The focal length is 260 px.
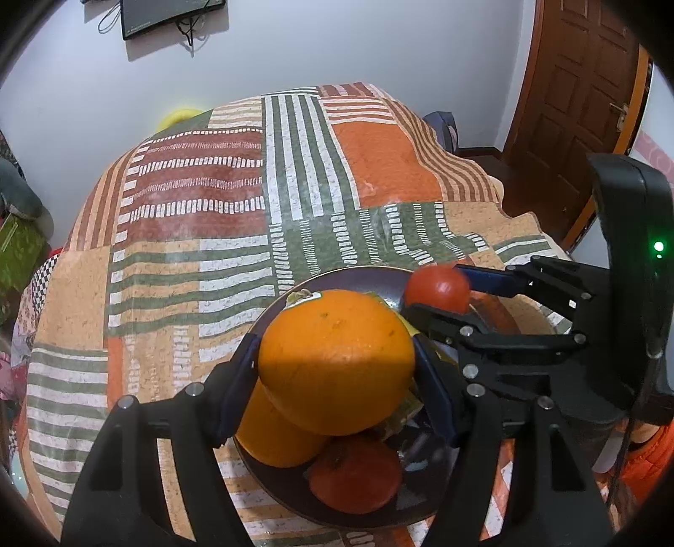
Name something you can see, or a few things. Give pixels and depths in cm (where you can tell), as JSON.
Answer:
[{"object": "large orange", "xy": [337, 358], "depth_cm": 8.5}, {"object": "dark screen", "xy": [172, 16]}, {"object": "brown wooden door", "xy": [577, 105]}]

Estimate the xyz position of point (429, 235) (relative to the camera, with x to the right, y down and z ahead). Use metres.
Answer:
(0.111, -0.044, 0.299)

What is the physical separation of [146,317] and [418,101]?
1.502 m

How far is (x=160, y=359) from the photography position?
172 millimetres

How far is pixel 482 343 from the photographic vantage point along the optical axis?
10.4cm

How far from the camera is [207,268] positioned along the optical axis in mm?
238

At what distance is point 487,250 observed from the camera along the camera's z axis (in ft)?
0.776

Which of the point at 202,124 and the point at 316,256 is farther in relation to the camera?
the point at 202,124

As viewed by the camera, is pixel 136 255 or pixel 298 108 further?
pixel 298 108

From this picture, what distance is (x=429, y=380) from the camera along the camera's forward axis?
3.34 inches

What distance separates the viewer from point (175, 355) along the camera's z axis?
6.93 inches

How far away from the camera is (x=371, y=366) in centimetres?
8.5

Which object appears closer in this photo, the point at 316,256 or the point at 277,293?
the point at 277,293

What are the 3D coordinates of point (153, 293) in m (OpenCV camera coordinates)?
(-0.177, 0.021, 0.203)

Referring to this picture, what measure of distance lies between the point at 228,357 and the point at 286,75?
110.4cm

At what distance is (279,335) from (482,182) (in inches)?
15.23

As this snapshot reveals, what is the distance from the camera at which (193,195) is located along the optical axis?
252 mm

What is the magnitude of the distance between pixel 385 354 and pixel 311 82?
118.1 cm
